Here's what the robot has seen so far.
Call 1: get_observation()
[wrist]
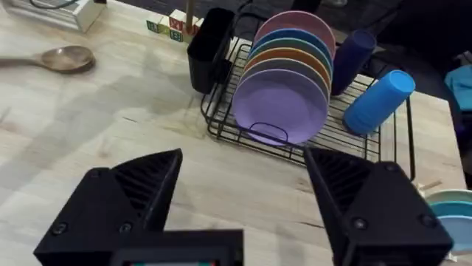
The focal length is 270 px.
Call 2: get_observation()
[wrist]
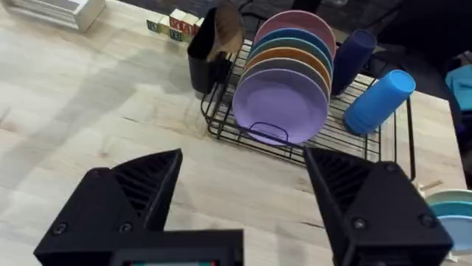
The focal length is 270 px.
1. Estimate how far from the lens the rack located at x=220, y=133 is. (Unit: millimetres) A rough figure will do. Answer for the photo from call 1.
551mm
